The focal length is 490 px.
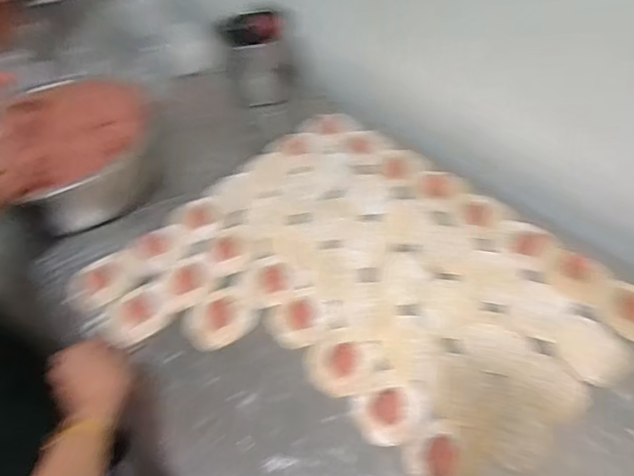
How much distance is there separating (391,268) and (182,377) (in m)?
0.308

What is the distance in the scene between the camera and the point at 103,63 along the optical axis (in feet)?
3.260

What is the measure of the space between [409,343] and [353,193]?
0.886ft

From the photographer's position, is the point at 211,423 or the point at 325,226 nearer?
the point at 211,423

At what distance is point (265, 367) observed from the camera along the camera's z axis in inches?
23.88

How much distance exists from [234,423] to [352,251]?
28.3 cm

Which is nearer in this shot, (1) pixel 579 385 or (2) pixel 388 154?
(1) pixel 579 385

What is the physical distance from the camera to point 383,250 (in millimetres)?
706

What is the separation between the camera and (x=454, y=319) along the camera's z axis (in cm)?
62.6

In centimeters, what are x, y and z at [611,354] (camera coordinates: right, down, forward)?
(36.4, 14.4, 59.3)

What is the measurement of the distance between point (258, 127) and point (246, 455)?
2.069ft

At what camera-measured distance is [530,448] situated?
52.1cm

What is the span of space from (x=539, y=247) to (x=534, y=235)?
0.022 m

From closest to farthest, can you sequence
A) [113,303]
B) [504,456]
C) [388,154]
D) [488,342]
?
[504,456]
[488,342]
[113,303]
[388,154]

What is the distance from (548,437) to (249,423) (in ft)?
1.088

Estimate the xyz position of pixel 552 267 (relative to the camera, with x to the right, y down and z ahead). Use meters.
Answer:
(0.323, 0.040, 0.660)

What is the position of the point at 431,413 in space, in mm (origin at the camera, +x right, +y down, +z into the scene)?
(132, 202, 557)

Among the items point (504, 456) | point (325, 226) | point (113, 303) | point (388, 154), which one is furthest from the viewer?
point (388, 154)

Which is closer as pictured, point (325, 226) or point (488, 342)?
point (488, 342)

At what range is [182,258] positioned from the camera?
28.28 inches

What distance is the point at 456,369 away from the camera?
58.3 cm

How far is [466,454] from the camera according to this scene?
52.6 cm

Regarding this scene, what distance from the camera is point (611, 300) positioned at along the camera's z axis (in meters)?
0.622
